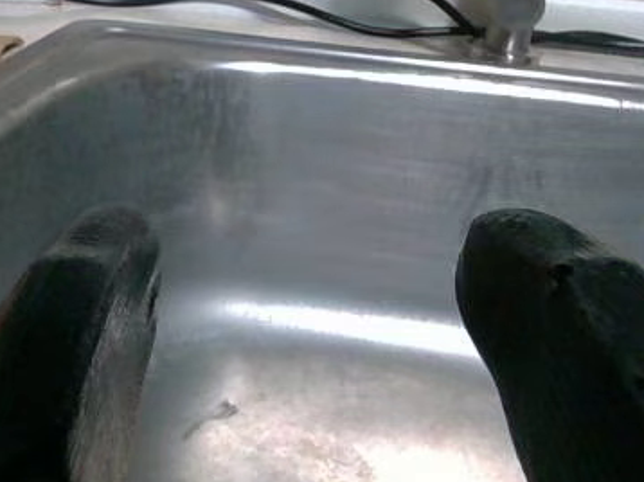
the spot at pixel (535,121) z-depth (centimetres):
41.7
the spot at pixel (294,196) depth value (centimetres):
43.5
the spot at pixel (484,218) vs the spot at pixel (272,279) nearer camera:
spot at pixel (484,218)
